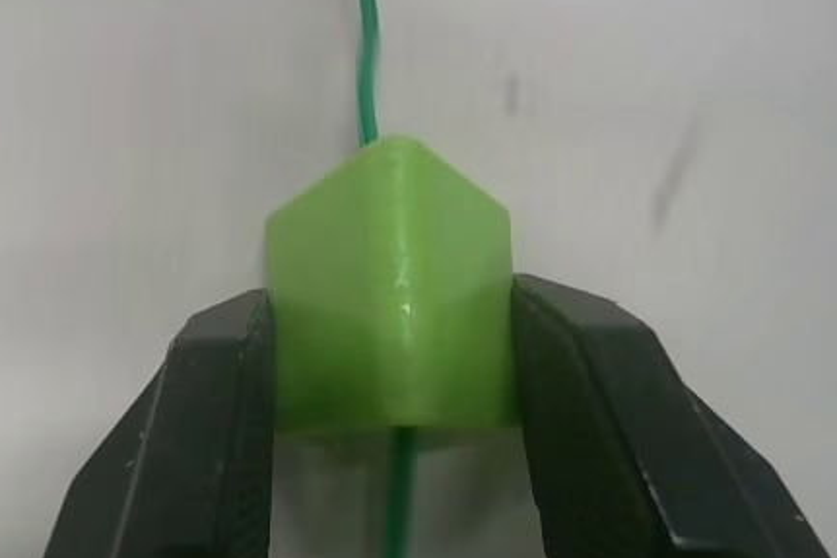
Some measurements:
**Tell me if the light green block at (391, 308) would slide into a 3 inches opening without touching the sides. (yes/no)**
Yes

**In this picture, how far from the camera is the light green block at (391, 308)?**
3.2 inches

